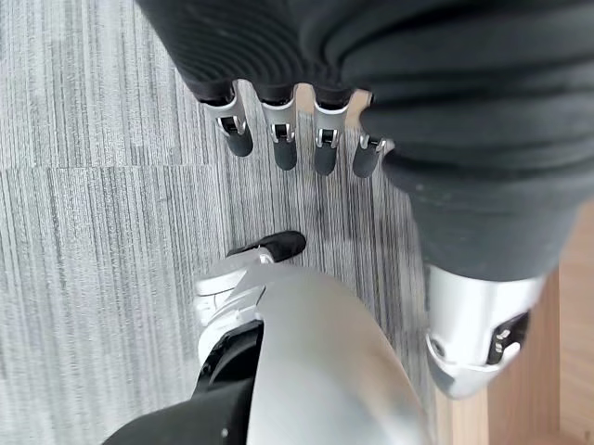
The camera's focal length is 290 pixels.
<question>In this image, which is closer: point column 356, row 159 or point column 40, row 346? Format: JSON</question>
<answer>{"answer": "point column 356, row 159"}</answer>
<question>Which lies at a shorter distance from the camera: point column 26, row 150 or point column 326, row 153? Format: JSON</question>
<answer>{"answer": "point column 326, row 153"}</answer>
<question>What is the depth value of point column 168, row 99? Answer in centimetres. Format: JSON</question>
<answer>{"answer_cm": 60.4}</answer>
<question>what depth is point column 233, row 91 at
Answer in centimetres. Format: JSON</question>
<answer>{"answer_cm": 12.0}</answer>
<question>Depth of point column 351, row 355 from the viewer? Answer in centimetres. Format: JSON</question>
<answer>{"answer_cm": 12.7}</answer>
<question>Measure point column 351, row 355 to point column 326, row 153, straight line. Answer in centimetres. Format: JSON</question>
<answer>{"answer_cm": 11.3}</answer>
